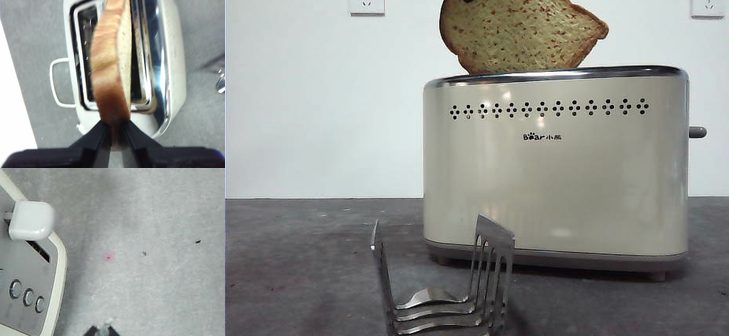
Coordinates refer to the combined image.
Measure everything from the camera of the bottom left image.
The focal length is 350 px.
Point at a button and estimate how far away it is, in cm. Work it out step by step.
Position in the image: (31, 220)
Edge pixels: (9, 220), (54, 220)
Apparent span = 54 − 9 = 45 px
Real span ≈ 3.0 cm
Depth = focal length × real span / apparent span = 350 × 3.0 / 45 = 23.3 cm
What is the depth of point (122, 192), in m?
0.386
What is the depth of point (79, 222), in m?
0.385
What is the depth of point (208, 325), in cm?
31.4
